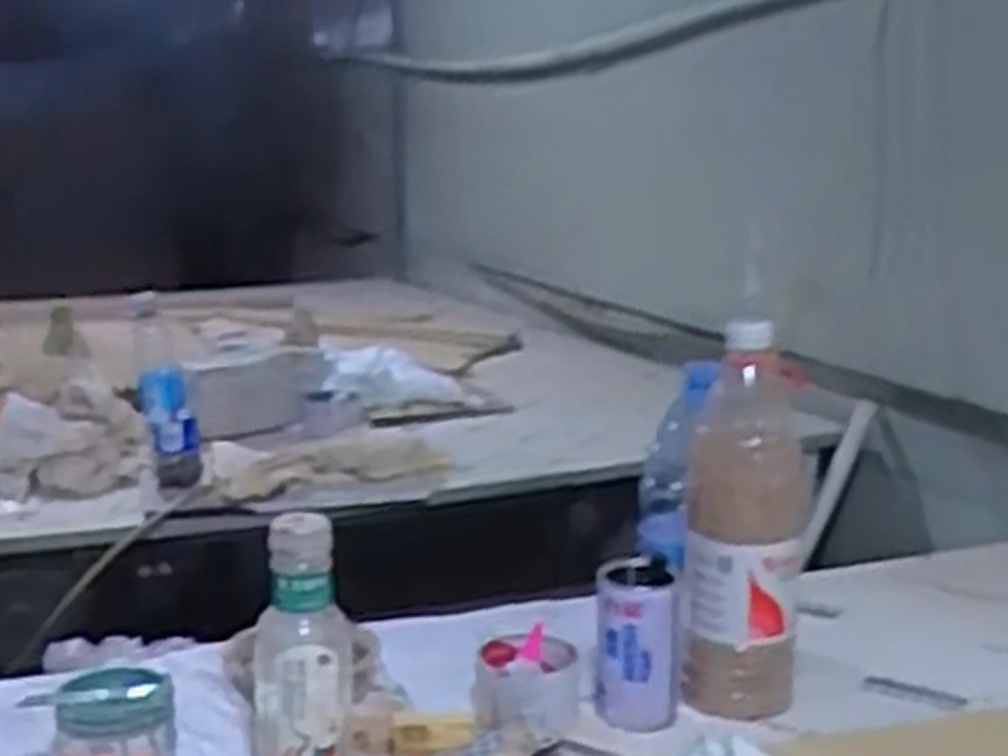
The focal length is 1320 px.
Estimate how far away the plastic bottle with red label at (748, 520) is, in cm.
102.0
